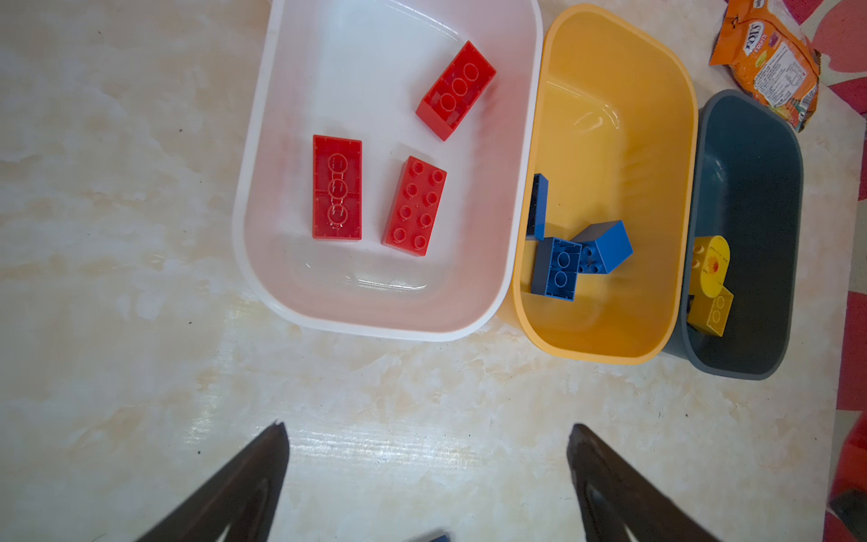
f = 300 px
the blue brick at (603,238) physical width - 2 in
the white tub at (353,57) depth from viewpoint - 9 in
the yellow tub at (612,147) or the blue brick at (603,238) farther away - the yellow tub
